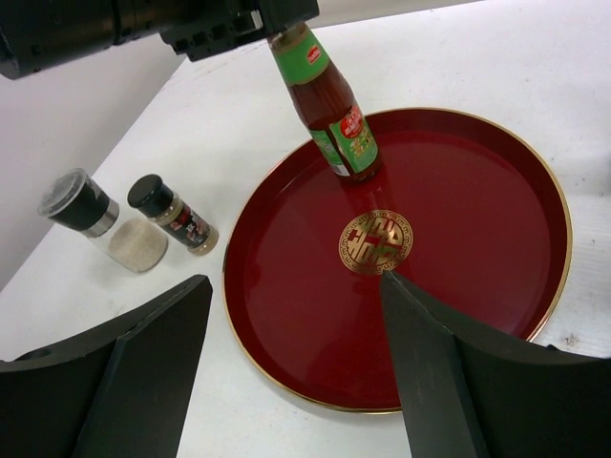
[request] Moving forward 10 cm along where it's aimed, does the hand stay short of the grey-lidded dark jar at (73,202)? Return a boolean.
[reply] true
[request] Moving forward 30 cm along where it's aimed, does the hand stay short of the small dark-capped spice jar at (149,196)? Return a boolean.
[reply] false
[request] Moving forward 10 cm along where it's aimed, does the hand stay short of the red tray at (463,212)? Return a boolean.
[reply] true
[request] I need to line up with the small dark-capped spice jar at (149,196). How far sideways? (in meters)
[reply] left: 0.148
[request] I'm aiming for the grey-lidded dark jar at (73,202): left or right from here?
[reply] left
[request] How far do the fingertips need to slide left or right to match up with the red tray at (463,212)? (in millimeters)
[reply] right: 144
